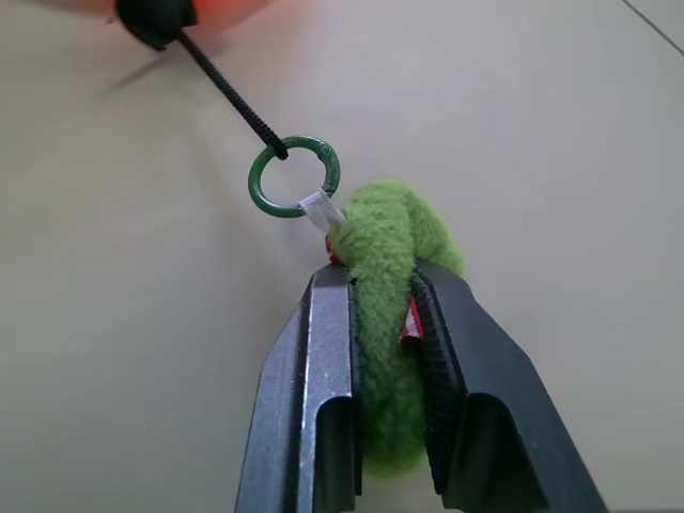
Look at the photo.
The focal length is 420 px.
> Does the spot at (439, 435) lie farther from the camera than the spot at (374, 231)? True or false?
False.
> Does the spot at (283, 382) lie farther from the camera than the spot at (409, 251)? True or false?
False.
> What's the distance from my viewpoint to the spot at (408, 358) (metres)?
0.072
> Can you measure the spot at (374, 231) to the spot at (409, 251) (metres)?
0.008
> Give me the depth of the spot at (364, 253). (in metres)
0.082
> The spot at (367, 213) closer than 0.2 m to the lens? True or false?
True.
